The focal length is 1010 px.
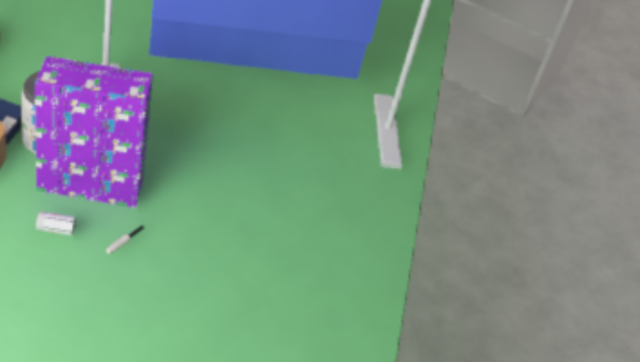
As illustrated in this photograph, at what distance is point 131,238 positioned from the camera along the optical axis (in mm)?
1391

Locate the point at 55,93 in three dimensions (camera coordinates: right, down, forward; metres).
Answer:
(-0.343, -0.113, 1.288)

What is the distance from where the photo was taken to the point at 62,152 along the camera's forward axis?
53.73 inches

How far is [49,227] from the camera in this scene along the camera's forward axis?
1359 millimetres

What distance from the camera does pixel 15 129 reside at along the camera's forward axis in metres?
1.479

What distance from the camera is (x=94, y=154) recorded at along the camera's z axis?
1364 mm

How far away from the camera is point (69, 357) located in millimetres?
1247

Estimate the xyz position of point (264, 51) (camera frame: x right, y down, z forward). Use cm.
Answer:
(-8.2, -19.5, 153.5)

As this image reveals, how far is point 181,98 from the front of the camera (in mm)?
1615

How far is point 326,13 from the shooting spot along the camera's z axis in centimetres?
146.3

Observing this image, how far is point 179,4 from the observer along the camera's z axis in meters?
1.441
